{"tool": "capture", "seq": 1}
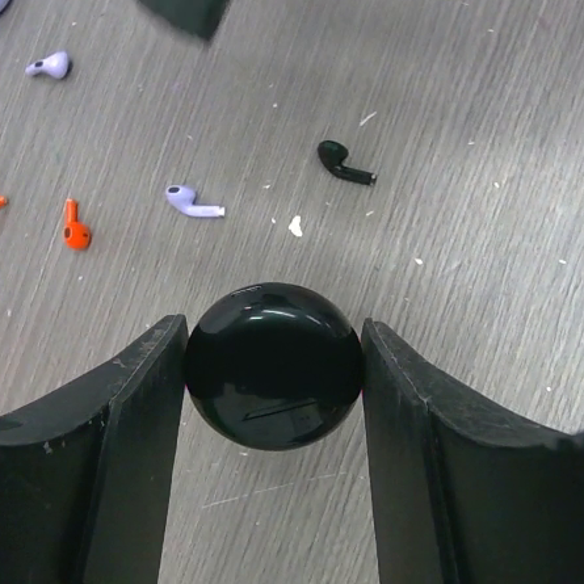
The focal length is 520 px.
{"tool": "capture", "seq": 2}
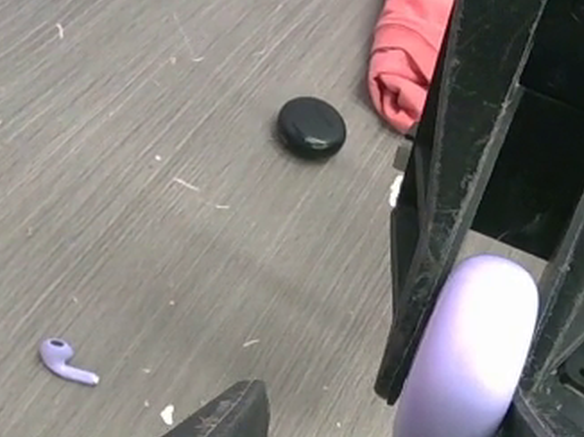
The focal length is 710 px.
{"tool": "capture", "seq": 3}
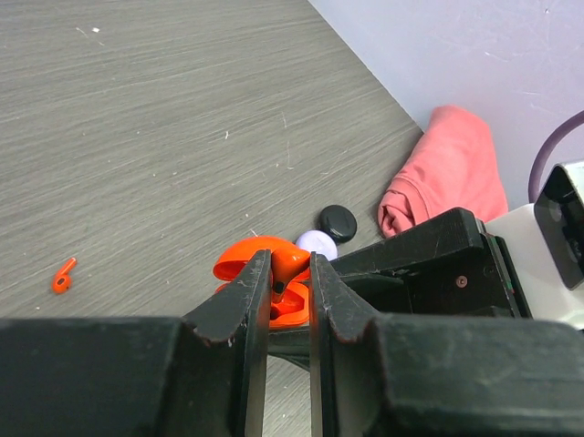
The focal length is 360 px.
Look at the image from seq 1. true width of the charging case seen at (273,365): 4.7 cm.
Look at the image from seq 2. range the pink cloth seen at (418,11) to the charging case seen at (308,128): 15.3 cm.
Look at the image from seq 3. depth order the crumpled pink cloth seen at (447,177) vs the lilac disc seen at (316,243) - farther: The crumpled pink cloth.
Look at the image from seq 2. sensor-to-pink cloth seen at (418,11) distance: 55.2 cm.
